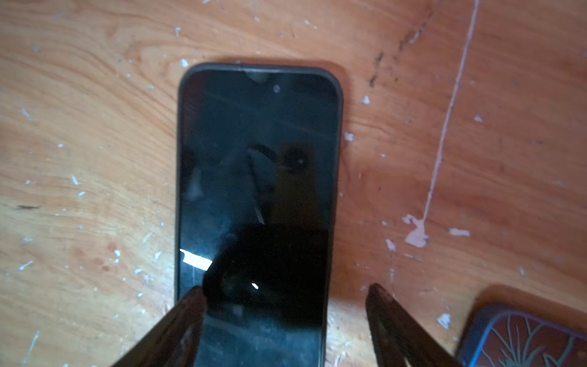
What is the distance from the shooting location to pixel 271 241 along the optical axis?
0.335 ft

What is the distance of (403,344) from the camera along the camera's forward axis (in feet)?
0.231

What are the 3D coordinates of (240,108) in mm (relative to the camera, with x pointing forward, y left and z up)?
(98, 22, 31)

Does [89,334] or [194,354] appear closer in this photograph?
[194,354]

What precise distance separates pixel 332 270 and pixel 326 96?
8.1 centimetres

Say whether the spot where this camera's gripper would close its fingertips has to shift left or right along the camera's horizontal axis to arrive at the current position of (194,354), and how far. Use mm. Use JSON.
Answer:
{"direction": "left", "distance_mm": 39}

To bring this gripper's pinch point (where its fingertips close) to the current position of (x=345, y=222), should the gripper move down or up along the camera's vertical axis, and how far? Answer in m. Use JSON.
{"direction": "up", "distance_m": 0.030}

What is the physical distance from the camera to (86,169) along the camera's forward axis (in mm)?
108

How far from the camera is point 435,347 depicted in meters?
0.062

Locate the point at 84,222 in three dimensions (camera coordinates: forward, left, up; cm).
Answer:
(11.0, 10.9, -2.2)

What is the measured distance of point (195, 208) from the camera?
0.103m

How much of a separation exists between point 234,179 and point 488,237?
0.130 meters

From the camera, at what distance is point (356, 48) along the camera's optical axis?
10.0 centimetres

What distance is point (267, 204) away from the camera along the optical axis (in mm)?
100

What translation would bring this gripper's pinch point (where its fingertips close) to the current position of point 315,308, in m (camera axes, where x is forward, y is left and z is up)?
(0.009, -0.014, -0.010)

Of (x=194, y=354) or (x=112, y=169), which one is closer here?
(x=194, y=354)

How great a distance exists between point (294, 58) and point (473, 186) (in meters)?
0.107

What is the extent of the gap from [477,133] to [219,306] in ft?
0.499

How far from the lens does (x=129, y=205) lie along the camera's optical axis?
0.356 feet

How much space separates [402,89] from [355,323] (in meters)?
0.113

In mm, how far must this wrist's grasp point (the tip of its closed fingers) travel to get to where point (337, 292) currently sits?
28

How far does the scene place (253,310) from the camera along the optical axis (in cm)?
10.5

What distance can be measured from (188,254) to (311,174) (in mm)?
73

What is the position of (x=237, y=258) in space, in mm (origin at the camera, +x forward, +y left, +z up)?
(103, 25, -37)
